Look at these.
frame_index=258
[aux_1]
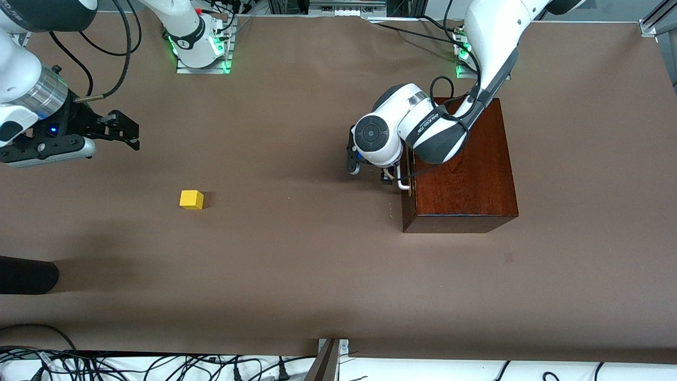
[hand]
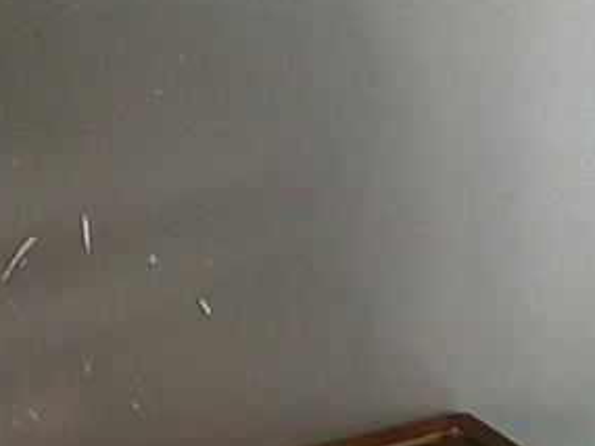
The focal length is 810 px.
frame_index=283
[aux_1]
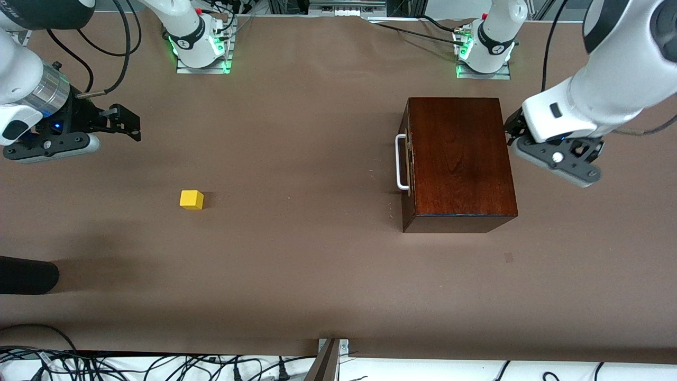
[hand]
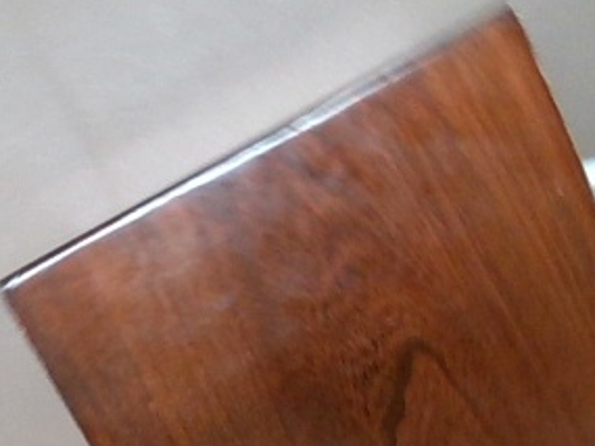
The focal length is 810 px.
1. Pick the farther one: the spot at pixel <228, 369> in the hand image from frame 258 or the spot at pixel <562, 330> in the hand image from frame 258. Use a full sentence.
Between the spot at pixel <562, 330> in the hand image from frame 258 and the spot at pixel <228, 369> in the hand image from frame 258, the one that lies farther from the camera is the spot at pixel <562, 330> in the hand image from frame 258.
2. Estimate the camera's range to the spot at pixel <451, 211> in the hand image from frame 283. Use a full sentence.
The scene depth at the spot at pixel <451, 211> in the hand image from frame 283 is 371 millimeters.
